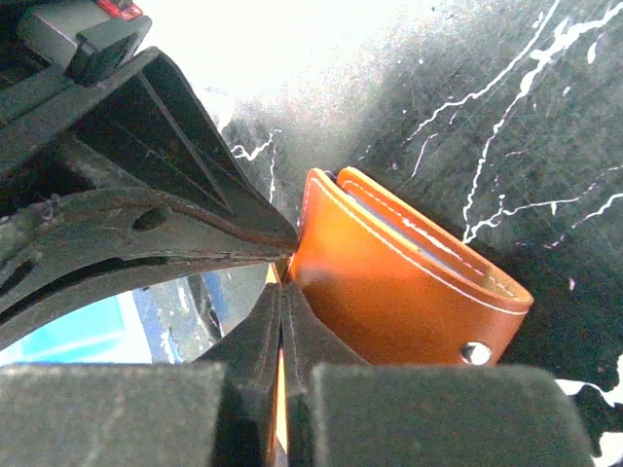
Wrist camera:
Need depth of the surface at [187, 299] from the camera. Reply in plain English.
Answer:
Looks like 28 cm.
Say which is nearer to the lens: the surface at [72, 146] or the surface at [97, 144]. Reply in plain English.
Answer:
It's the surface at [72, 146].
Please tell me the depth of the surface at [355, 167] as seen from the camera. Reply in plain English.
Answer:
That's 14 cm.
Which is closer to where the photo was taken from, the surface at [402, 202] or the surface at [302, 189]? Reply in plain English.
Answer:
The closer one is the surface at [402, 202].
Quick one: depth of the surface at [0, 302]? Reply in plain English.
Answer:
The surface at [0, 302] sits about 6 cm away.
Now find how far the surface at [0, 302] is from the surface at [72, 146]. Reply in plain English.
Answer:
approx 3 cm
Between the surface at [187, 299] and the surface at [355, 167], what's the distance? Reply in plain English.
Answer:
roughly 19 cm
